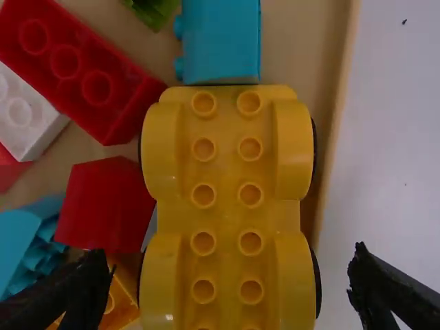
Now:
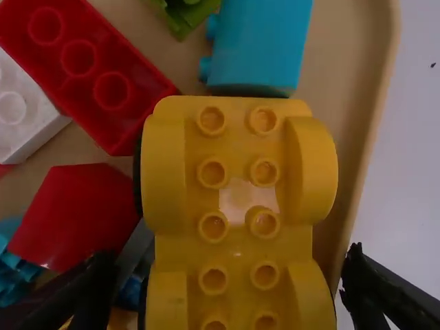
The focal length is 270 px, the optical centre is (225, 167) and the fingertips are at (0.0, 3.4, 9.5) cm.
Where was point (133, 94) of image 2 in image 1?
[116, 89]
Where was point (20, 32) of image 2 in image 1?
[14, 46]
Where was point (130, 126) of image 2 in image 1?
[116, 118]
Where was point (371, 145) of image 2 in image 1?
[340, 111]
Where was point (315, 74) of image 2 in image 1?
[284, 52]
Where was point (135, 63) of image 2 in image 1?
[114, 61]
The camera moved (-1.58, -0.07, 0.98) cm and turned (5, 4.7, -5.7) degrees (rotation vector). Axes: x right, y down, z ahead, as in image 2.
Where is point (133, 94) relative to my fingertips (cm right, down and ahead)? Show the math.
Match in image 1: (116, 89)
Lens distortion: small
With the camera's turn undone = (116, 89) rotated by (-5, -4.7, 5.7) degrees = (100, 100)
Parallax in x = 100 - 133 = -33 px
Pixels from centre = 100 - 225 = -125 px
Depth = (focal length * move right - pixels from centre * move ahead) / parallax = (270 * (-1.58) - (-125) * 0.98) / (-33) = (-426.6 - (-122.5)) / (-33) = -304.1 / (-33) = 9.2 cm
Right of the camera = (x - centre x) * depth / focal length = (133 - 225) * 9.2 / 270 = -3.1 cm
Down from the camera = (y - centre y) * depth / focal length = (94 - 167) * 9.2 / 270 = -2.5 cm
From the fingertips = (right, down, depth) - fingertips = (-3.1, -2.5, 9.2) - (0.0, 3.4, 9.5) = (-3.1, -5.9, -0.3) cm
Between the fingers? no
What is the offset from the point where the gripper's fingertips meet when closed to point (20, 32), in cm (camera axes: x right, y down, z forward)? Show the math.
Match in image 1: (14, 46)
Lens distortion: small
With the camera's turn undone = (14, 46) rotated by (-5, -4.7, 5.7) degrees = (-2, 44)
Parallax in x = -2 - 20 = -22 px
Pixels from centre = -2 - 225 = -227 px
Depth = (focal length * move right - pixels from centre * move ahead) / parallax = (270 * (-1.58) - (-227) * 0.98) / (-22) = (-426.6 - (-222.46)) / (-22) = -204.14 / (-22) = 9.3 cm
Right of the camera = (x - centre x) * depth / focal length = (20 - 225) * 9.3 / 270 = -7.1 cm
Down from the camera = (y - centre y) * depth / focal length = (32 - 167) * 9.3 / 270 = -4.7 cm
From the fingertips = (right, down, depth) - fingertips = (-7.1, -4.7, 9.3) - (0.0, 3.4, 9.5) = (-7.1, -8.1, -0.2) cm
Between the fingers? no
